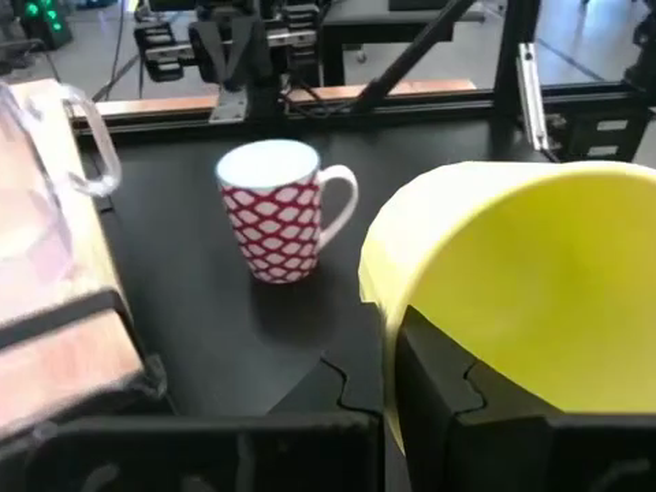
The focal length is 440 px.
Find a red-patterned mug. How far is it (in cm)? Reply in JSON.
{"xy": [276, 208], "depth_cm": 33.6}
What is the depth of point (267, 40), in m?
0.446
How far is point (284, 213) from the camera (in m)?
0.342
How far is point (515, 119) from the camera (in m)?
0.633
